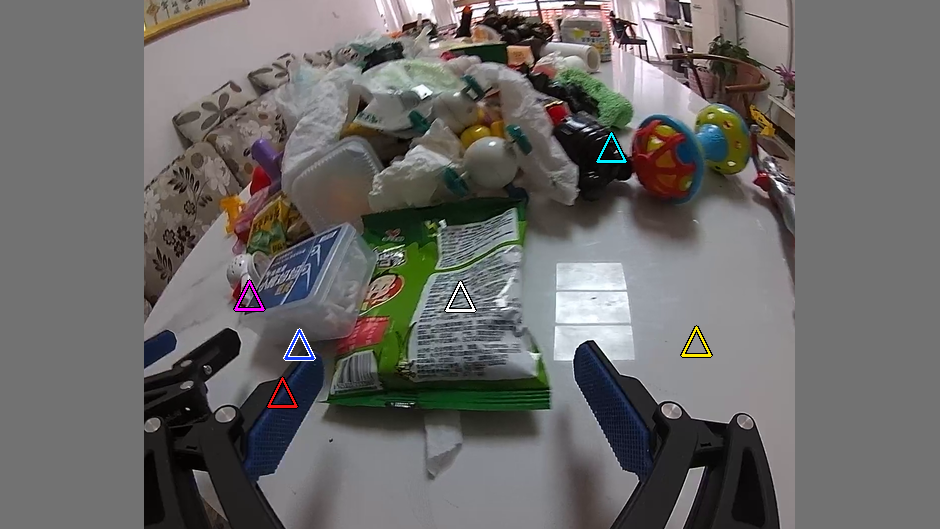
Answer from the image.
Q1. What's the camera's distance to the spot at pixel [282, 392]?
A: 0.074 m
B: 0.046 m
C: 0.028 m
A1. A

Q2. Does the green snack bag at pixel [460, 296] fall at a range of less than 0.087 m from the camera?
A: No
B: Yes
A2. A

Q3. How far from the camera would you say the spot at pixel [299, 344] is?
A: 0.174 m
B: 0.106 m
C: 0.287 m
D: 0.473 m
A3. A

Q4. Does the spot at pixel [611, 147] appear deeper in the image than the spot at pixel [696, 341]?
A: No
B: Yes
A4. B

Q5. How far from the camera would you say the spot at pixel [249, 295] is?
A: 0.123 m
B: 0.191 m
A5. B

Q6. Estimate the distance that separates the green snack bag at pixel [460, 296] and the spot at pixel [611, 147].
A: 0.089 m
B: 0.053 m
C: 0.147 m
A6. C

